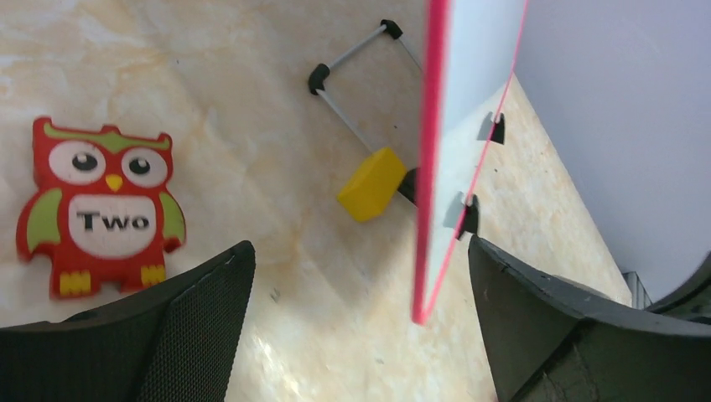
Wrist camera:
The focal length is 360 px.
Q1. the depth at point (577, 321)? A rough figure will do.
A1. The depth is 76 mm.

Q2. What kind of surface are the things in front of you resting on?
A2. They are on a glossy, cream-coloured surface with a marble-like pattern.

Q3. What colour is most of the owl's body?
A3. Red

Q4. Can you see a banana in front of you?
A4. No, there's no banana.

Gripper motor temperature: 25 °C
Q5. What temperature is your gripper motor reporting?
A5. My gripper motor is reporting 25 °C.

